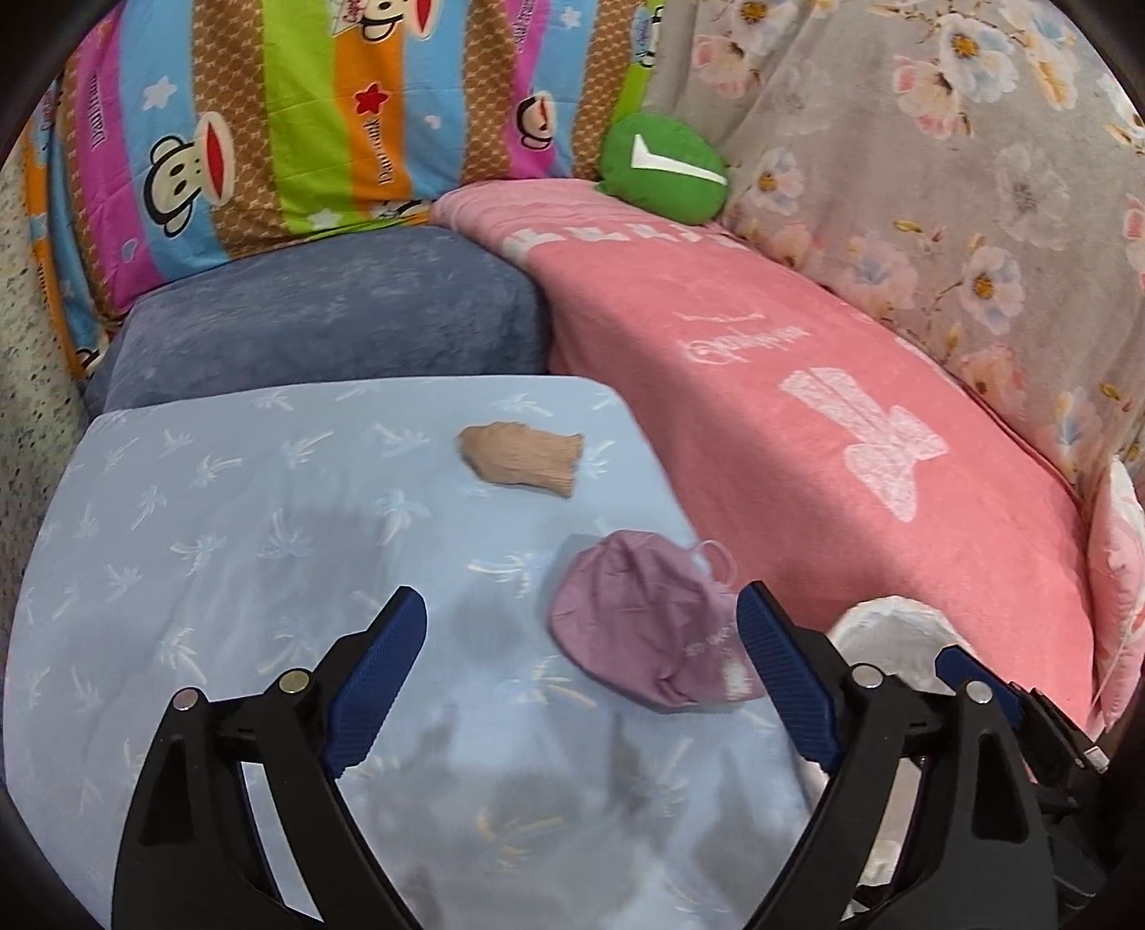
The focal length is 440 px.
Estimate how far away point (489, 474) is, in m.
0.33
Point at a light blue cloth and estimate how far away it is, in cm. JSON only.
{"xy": [216, 541], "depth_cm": 24.3}
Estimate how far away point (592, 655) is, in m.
0.25
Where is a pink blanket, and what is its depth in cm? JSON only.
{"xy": [813, 443], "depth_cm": 39.7}
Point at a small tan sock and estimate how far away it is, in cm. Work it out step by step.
Pixel: (507, 453)
Edge pixels: (459, 443), (574, 466)
Span in pixels = √((574 - 459)² + (466 - 443)²) = 117 px
Actual span ≈ 9.2 cm
Depth = focal length × actual span / span in pixels = 440 × 9.2 / 117 = 34.6 cm
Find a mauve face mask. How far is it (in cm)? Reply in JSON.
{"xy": [637, 614], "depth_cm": 26.4}
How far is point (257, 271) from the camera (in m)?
0.57
